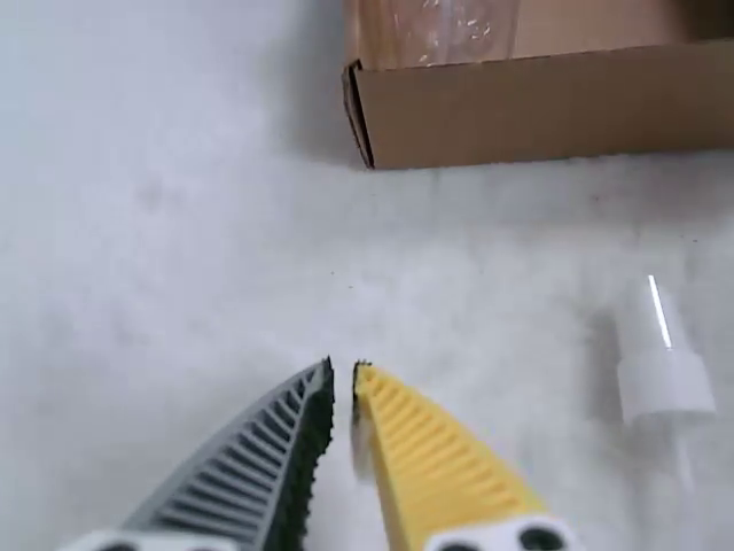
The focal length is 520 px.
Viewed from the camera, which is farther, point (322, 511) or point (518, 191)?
point (518, 191)

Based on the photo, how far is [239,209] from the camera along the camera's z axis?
0.201 metres

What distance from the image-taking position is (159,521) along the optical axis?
0.079 metres

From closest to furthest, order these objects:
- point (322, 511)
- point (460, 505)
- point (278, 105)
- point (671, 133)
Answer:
point (460, 505)
point (322, 511)
point (671, 133)
point (278, 105)

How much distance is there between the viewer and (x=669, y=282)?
0.169m

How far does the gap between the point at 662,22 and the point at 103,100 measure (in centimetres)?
24.5

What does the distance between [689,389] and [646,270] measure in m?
0.041

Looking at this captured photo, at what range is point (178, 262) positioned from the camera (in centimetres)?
19.4

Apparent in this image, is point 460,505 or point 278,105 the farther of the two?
point 278,105

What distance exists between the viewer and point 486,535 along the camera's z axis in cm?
7.5

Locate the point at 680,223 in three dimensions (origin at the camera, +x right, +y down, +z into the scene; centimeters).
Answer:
(10.6, -1.8, 17.7)

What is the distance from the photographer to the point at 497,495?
8.7 cm

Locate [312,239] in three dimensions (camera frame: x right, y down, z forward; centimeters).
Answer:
(-2.1, -1.4, 19.1)

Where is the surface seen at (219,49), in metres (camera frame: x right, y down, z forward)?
(-0.068, -0.105, 0.240)

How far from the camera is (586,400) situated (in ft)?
0.513

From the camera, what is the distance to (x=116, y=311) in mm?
188

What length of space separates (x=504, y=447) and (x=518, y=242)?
0.226 feet

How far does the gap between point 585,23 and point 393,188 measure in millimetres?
115

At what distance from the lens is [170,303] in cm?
18.7

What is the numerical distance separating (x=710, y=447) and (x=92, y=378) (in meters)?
0.195

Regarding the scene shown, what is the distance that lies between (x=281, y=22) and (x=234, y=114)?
5.6 centimetres

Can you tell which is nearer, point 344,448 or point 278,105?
point 344,448

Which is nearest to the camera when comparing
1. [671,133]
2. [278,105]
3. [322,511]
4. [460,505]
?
[460,505]
